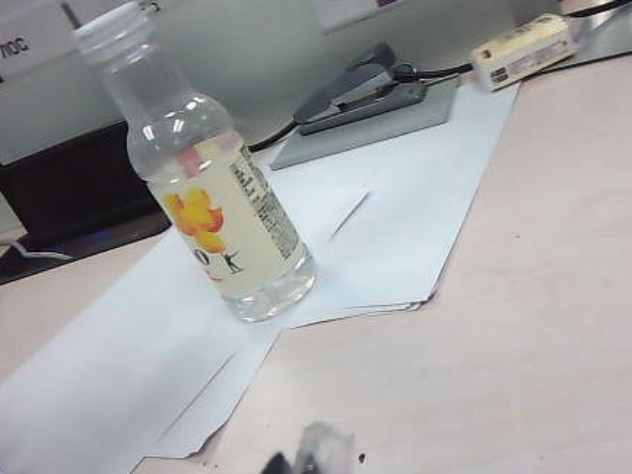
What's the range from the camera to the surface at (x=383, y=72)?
60.9 cm
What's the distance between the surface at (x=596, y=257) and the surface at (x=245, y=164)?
20.2 cm
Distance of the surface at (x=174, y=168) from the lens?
38.0 cm
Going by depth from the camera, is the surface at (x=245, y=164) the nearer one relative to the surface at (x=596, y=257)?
no
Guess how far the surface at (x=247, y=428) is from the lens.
35.7 cm
